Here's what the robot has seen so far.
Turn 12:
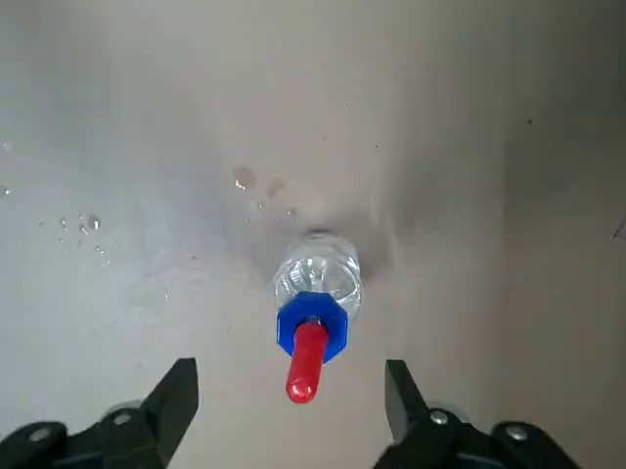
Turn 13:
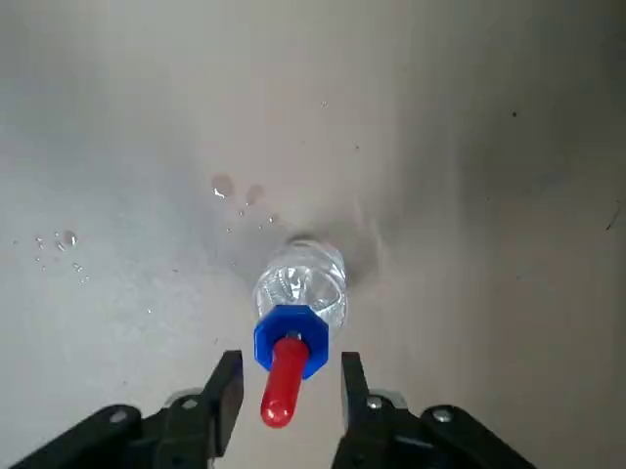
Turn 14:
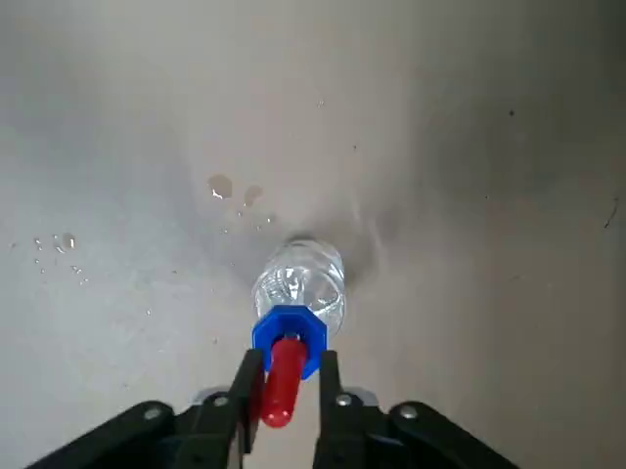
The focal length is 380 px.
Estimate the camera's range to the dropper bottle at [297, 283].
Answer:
About 8.1 inches.
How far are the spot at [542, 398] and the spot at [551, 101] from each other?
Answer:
Straight line: 8.5 inches.
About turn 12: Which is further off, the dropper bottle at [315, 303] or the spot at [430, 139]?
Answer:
The spot at [430, 139] sits farther back.
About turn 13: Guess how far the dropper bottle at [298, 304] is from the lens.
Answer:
7.4 inches or so.
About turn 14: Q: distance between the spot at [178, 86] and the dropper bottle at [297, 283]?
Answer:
Approximately 6.2 inches.
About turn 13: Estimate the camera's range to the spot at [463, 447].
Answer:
3.4 inches, roughly.
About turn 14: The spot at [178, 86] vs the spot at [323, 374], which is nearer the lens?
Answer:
Closer: the spot at [323, 374]
